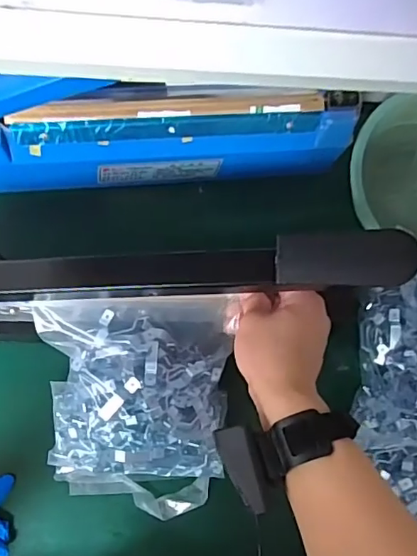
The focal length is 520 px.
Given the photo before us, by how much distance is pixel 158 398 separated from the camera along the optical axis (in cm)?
45.1

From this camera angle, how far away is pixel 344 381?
64.2 cm

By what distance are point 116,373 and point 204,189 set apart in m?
0.258

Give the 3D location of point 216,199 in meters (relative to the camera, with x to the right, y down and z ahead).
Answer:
(0.006, -0.083, 0.622)

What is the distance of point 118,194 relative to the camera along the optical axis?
1.995 feet

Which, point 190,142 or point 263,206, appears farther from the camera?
point 263,206

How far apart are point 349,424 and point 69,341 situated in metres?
0.249

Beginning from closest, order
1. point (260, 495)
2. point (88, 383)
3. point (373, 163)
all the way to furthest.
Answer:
point (260, 495), point (88, 383), point (373, 163)

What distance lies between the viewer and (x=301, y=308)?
42.4cm

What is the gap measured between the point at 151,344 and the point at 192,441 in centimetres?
10.1

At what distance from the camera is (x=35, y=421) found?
0.517 metres

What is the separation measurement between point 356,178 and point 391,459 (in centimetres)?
30.1

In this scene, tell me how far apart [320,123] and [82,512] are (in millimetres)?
472

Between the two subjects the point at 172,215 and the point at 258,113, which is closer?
the point at 258,113

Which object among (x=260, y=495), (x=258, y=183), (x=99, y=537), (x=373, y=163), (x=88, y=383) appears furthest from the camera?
(x=373, y=163)

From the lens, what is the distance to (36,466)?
0.514 meters

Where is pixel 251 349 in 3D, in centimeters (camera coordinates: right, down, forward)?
(3.3, 5.7, 41.4)

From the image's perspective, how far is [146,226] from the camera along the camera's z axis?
2.039ft

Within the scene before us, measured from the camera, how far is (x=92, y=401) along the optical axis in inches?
17.30

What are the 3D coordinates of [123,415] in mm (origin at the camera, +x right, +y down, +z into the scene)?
(-75, 120, 441)

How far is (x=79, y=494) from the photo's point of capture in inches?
20.41

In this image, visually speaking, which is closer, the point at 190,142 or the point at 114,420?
the point at 114,420

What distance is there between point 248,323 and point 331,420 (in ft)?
0.330
